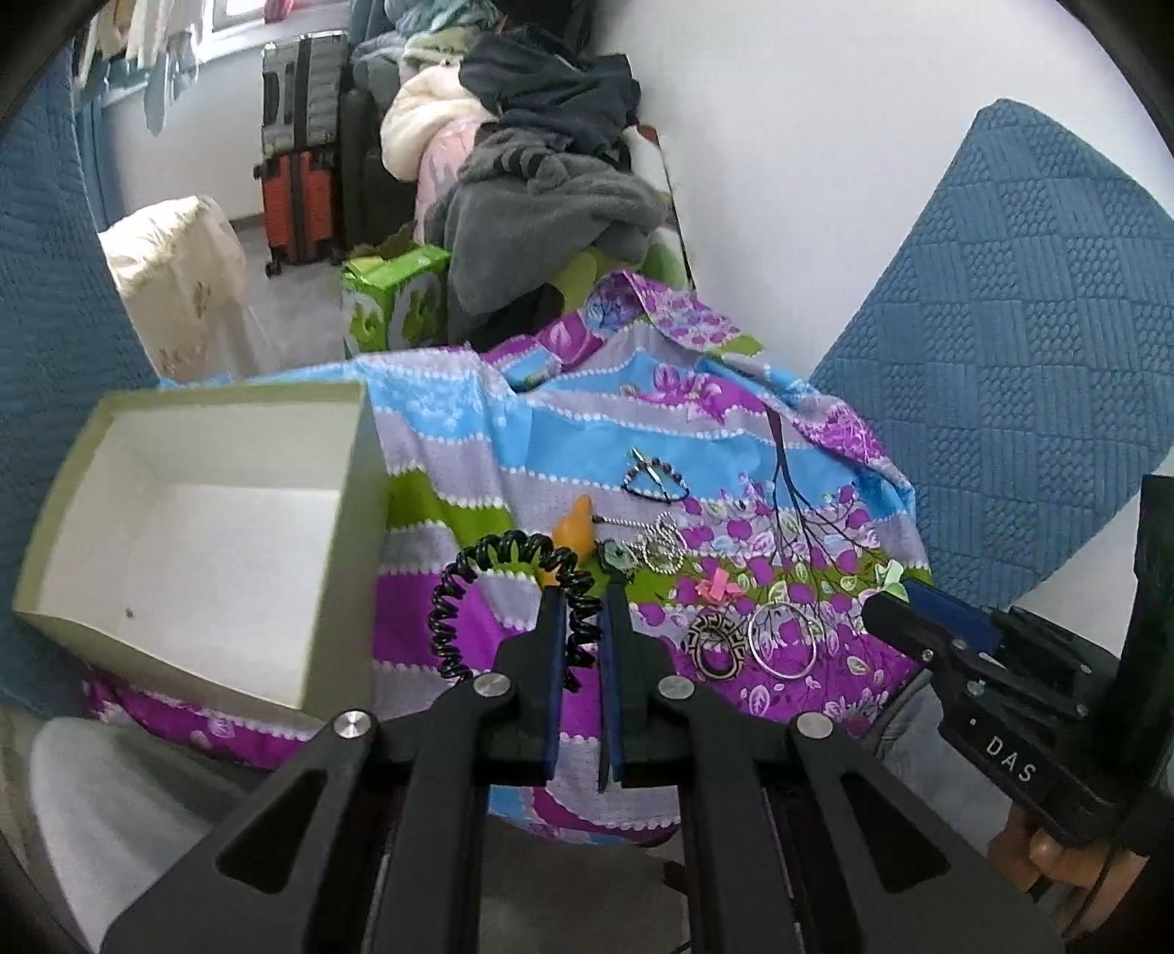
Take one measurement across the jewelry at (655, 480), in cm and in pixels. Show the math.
Real span ≈ 5.7 cm
Edge pixels: (628, 469), (688, 495)
Span in the image = √((688 − 628)² + (495 − 469)²) = 65 px
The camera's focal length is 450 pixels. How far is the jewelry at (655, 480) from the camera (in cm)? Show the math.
Depth = focal length × real span / span in the image = 450 × 5.7 / 65 = 39.5 cm
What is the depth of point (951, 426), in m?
0.32
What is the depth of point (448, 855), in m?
0.04
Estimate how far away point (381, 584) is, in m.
0.26
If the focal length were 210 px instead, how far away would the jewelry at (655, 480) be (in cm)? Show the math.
Depth = focal length × real span / span in the image = 210 × 5.7 / 65 = 18.4 cm
